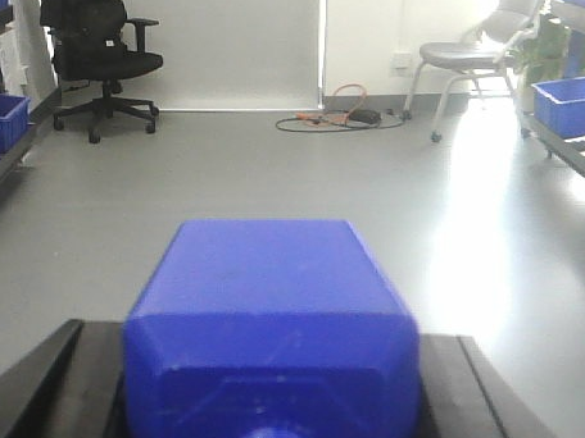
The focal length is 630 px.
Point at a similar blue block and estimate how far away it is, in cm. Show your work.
Position in the image: (273, 282)
Edges: (126, 394), (420, 391)
Size in the image = √((420 − 126)² + (394 − 391)²) = 294 px
Real size ≈ 4.2 cm
Depth = focal length × real size / size in the image = 630 × 4.2 / 294 = 9.0 cm
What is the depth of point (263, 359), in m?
0.08
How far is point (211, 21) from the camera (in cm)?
362.9
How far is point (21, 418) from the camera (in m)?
0.08
